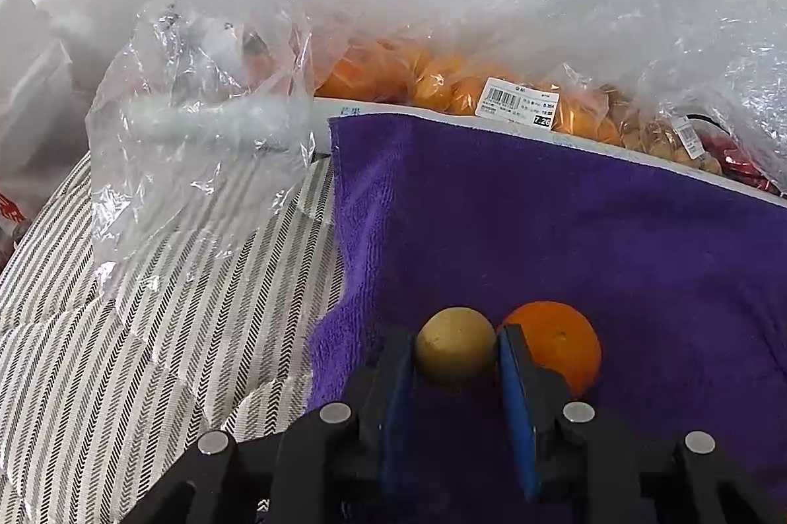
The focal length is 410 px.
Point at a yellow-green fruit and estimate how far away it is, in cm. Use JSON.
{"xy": [455, 342], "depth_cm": 11.1}
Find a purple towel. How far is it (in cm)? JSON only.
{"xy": [693, 280], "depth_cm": 20.8}
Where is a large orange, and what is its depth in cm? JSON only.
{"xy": [561, 339], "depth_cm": 13.3}
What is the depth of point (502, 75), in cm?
30.0
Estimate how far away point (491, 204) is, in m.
0.207
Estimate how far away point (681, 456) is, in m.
0.060
